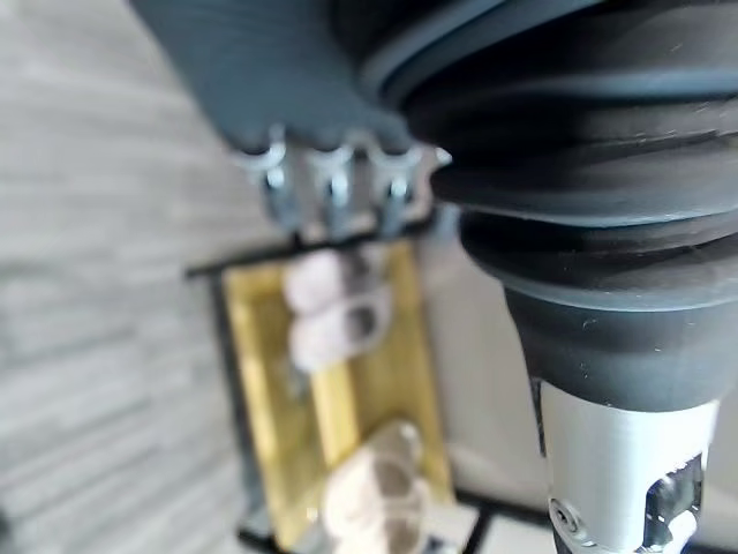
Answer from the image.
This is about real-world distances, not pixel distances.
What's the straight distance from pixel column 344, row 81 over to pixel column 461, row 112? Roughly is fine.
1 in.

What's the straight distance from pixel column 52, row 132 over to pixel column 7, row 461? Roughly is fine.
19 in.

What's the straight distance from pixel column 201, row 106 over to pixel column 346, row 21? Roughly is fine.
2 in.

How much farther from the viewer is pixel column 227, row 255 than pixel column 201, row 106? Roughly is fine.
27 in.

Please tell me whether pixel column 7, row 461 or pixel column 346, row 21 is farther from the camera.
Pixel column 7, row 461.

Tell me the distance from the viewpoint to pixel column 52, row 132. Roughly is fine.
22 in.

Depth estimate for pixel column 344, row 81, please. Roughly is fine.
3 in.

